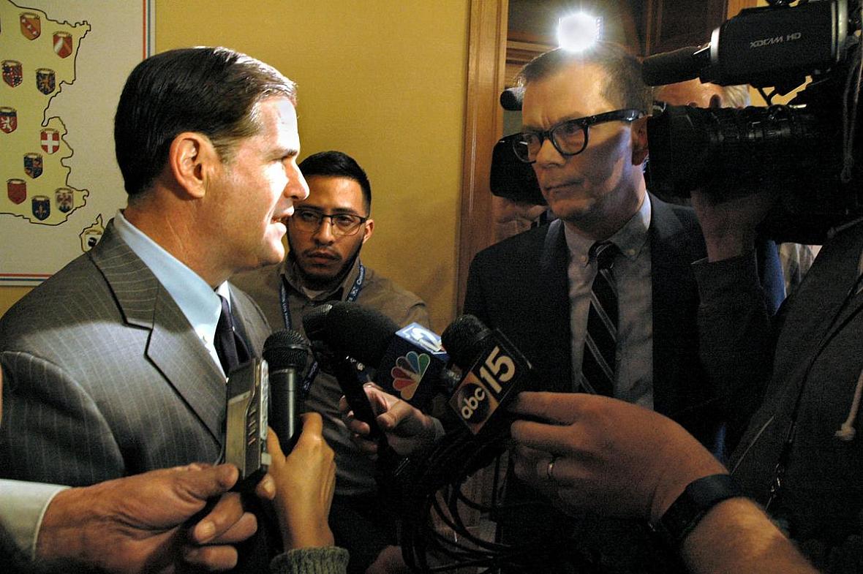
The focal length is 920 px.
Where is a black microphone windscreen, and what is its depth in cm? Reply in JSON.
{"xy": [359, 331], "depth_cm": 94.6}
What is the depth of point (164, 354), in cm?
96.4
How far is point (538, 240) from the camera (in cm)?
134.2
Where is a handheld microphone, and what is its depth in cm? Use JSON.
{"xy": [392, 353], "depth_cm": 94.3}
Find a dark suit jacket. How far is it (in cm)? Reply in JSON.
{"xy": [545, 338], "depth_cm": 124.5}
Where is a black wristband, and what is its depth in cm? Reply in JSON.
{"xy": [694, 507], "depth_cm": 72.7}
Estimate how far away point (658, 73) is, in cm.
93.9
